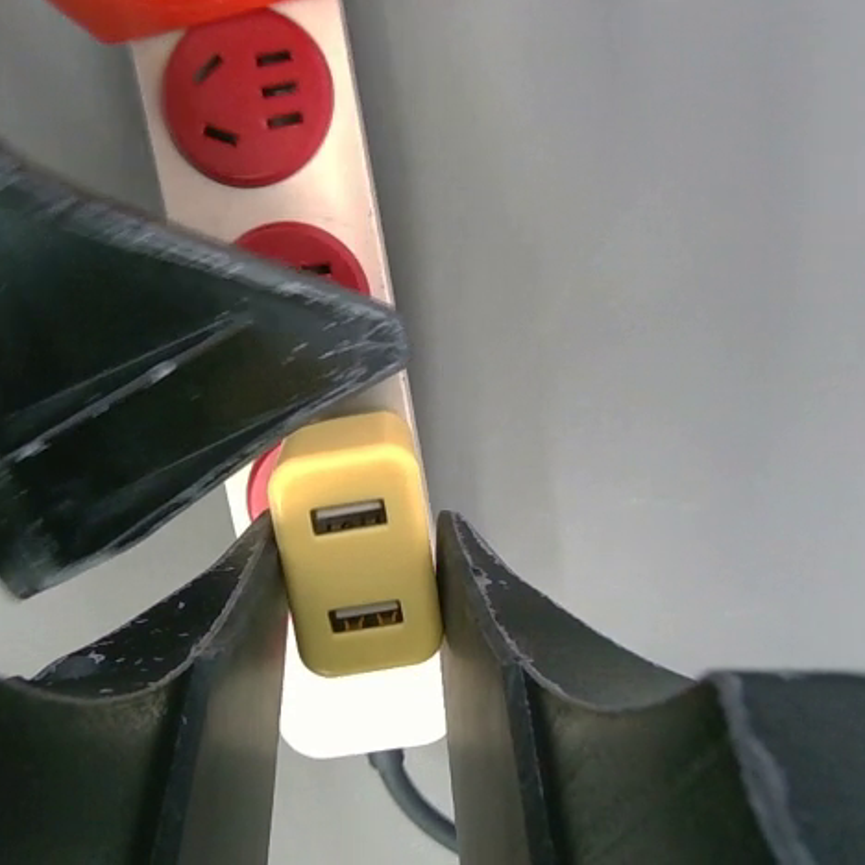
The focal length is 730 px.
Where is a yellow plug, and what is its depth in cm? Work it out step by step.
Position in the image: (350, 512)
Endpoints: (332, 419), (378, 668)
Apparent span = √((378 − 332)² + (668 − 419)²) = 253 px
Real span ≈ 4.6 cm
Distance = focal length × real span ÷ apparent span = 730 × 4.6 ÷ 253 = 13.3 cm
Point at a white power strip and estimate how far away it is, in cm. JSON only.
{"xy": [381, 708], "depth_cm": 18.5}
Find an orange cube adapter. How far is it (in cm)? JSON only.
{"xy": [119, 10], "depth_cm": 13.8}
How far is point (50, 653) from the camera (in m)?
0.238
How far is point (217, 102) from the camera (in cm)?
15.2
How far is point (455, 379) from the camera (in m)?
0.209
